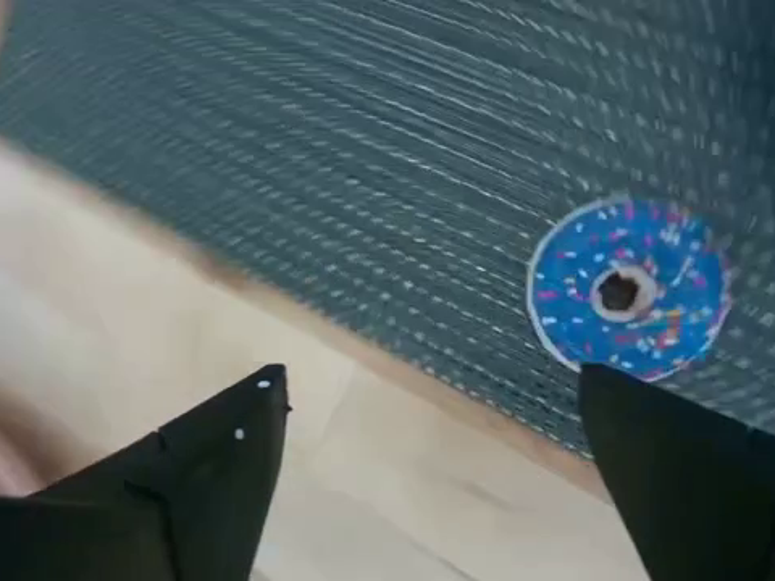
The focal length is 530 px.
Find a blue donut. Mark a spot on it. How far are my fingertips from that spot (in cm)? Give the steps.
Where the fingertips would meet: pixel (434, 383), depth ≈ 10.9 cm
Blue donut: pixel (628, 299), depth ≈ 14.0 cm
Forward = object depth - fingertip depth = 14.0 - 10.9 = 3.1 cm
Right of the fingertips ≈ 5.5 cm
Down from the fingertips ≈ -1.7 cm
Straight-line distance = √(forward² + right² + down²) = √(3.1² + 5.5² + (-1.7)²) = 6.5 cm
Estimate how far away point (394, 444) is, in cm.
16.8
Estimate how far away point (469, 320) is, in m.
0.16
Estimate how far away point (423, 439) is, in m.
0.17
